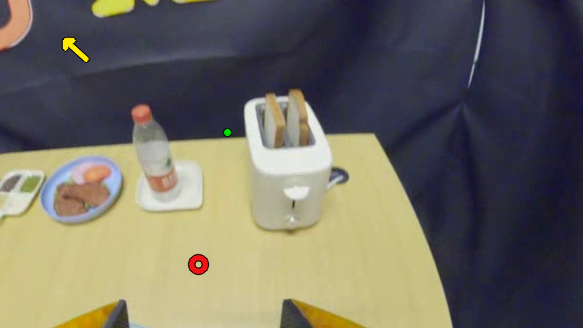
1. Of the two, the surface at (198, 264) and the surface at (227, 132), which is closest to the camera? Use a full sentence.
In the comparison between the surface at (198, 264) and the surface at (227, 132), the closer to the camera is the surface at (198, 264).
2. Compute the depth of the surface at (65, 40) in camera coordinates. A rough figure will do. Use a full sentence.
Along the camera's viewing axis, the surface at (65, 40) is 22 inches out.
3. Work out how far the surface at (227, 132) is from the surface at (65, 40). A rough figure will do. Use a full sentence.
The Euclidean distance from the surface at (227, 132) to the surface at (65, 40) measures 21 inches.
